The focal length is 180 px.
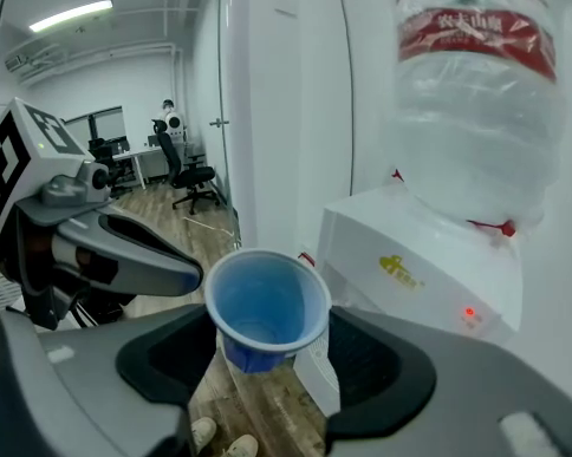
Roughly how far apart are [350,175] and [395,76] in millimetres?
358

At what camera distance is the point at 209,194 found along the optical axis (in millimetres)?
2391

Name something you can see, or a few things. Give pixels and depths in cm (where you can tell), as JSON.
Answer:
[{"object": "dispenser", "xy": [423, 265], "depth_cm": 16.3}, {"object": "large clear bottle", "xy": [478, 74]}, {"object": "blue plastic cup", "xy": [266, 307], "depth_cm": 11.3}]

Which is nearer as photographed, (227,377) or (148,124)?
(227,377)

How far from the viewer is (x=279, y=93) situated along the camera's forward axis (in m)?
0.55

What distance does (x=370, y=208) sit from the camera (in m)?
0.26

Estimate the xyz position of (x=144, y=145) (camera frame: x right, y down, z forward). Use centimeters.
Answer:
(-292.3, -171.6, 285.6)

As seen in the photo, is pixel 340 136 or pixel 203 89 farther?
pixel 203 89

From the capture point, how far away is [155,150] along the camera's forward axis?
2776 mm

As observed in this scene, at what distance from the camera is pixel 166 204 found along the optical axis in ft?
7.41

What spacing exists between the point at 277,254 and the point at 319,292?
34mm

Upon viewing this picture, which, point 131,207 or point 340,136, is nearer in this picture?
point 340,136

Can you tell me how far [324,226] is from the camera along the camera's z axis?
0.29 meters

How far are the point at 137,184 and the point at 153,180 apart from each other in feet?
1.16

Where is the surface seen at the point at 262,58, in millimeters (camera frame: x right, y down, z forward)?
(-69, -579, 459)

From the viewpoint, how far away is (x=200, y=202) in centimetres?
233.5

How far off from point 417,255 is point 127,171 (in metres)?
4.41

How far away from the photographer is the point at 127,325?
45 mm
